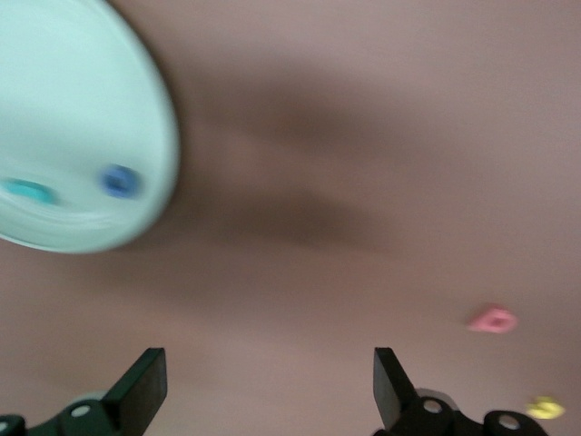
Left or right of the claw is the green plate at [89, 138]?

left

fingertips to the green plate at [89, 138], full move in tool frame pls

left by 13.9 cm; up by 11.5 cm; forward by 10.1 cm

